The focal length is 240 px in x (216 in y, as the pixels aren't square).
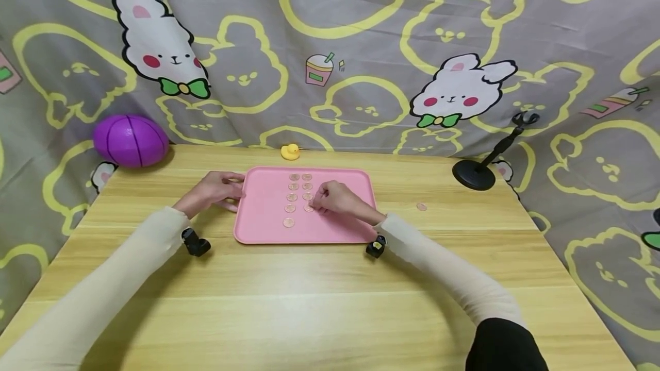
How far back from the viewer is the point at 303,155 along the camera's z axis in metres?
0.660

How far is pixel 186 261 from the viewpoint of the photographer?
443 millimetres

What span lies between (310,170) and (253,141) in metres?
0.172

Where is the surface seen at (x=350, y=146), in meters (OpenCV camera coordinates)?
(0.058, -0.124, 0.673)

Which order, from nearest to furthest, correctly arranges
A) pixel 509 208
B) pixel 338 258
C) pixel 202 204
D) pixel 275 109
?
1. pixel 202 204
2. pixel 338 258
3. pixel 275 109
4. pixel 509 208

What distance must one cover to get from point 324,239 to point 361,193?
0.516ft

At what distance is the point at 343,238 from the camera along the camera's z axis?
50.3cm

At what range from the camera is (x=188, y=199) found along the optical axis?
0.400m

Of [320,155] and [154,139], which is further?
[320,155]

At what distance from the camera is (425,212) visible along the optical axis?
1.883ft

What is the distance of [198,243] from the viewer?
39.9 centimetres

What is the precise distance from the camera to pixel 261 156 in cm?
62.8

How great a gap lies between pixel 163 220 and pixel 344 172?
0.406 metres

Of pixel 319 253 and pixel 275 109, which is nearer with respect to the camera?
pixel 319 253

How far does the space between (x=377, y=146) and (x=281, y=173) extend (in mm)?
284

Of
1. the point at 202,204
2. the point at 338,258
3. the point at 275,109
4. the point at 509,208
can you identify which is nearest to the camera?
the point at 202,204

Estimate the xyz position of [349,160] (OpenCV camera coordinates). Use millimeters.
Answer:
(54, -79, 662)

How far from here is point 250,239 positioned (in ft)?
1.557

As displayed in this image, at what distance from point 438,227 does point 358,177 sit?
0.228 m

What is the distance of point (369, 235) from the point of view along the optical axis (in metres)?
0.514

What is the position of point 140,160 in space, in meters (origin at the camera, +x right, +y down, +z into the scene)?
(-0.401, -0.061, 0.507)

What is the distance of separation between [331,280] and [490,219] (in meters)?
0.432

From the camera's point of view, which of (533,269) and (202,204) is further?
(533,269)
